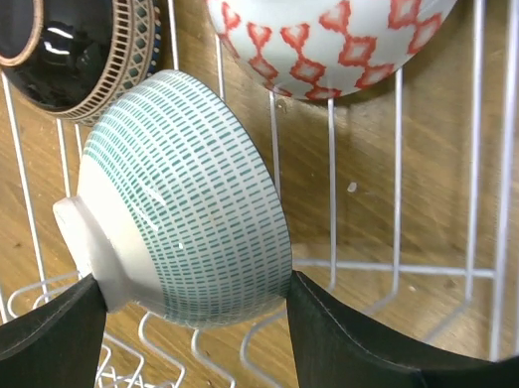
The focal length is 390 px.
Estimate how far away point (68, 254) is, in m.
0.34
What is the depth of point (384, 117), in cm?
20.0
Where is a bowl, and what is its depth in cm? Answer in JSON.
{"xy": [174, 221], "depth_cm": 12.6}
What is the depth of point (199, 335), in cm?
29.3
